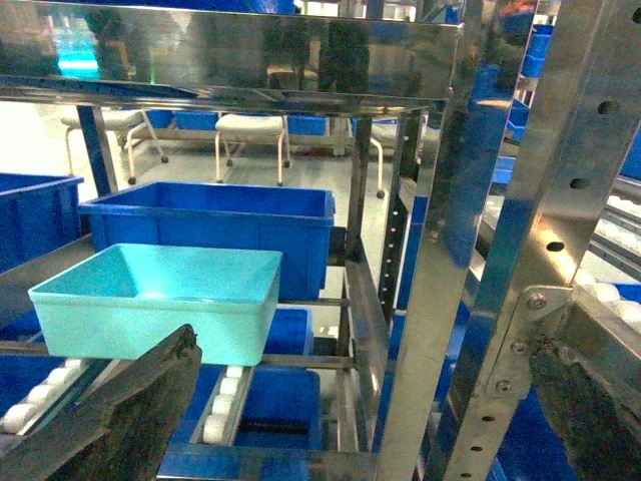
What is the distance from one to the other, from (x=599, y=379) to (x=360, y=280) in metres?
0.750

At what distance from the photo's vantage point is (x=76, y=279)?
63.8cm

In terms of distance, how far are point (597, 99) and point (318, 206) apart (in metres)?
0.892

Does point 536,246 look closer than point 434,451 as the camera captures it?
Yes

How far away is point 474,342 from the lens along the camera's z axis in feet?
1.202

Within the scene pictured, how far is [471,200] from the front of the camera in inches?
9.72

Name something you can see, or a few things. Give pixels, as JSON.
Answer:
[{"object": "bin", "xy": [161, 302]}]

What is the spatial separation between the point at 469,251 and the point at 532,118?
0.098 metres

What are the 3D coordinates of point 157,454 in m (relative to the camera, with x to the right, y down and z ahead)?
(-0.035, 0.042, 0.080)

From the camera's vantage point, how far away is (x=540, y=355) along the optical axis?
0.331 ft

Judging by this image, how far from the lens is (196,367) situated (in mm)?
97

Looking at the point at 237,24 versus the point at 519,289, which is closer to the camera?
the point at 237,24

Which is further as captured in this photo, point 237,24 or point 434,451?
point 434,451

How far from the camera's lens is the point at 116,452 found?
0.220 feet

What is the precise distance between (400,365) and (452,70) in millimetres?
213

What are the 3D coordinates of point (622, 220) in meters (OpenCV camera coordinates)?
(0.518, -0.046, 0.702)

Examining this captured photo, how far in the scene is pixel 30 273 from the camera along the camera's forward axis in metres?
0.777

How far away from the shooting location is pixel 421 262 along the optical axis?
0.268 m
